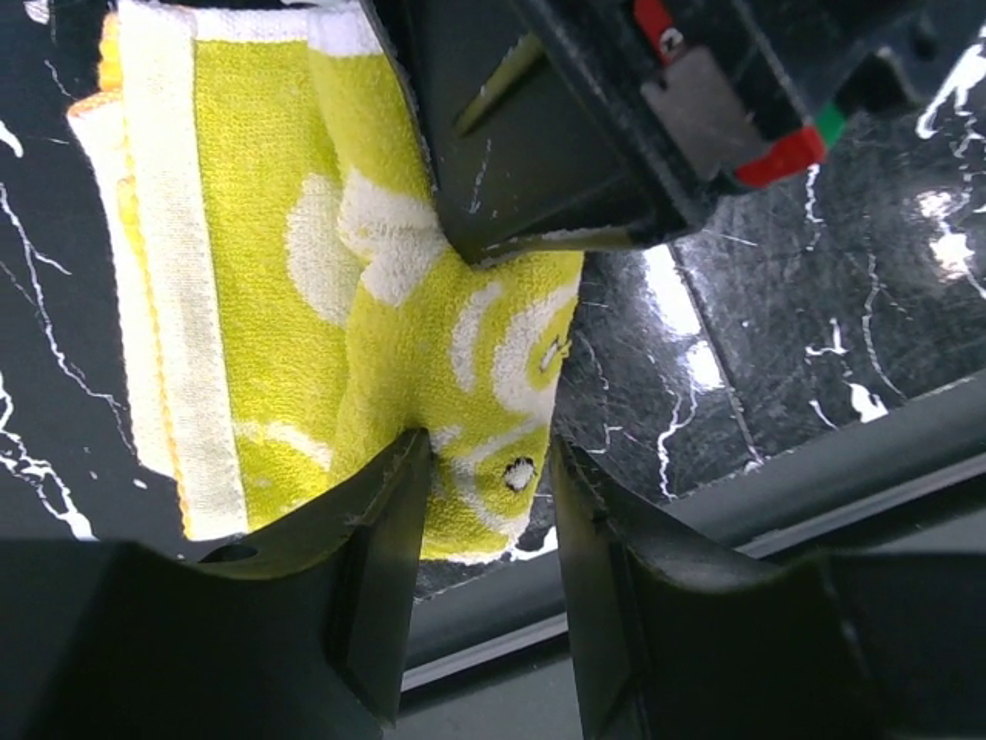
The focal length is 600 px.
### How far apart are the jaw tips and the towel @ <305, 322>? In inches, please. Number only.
2.2

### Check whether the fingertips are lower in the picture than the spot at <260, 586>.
no

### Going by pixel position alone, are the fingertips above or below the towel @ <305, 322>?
below

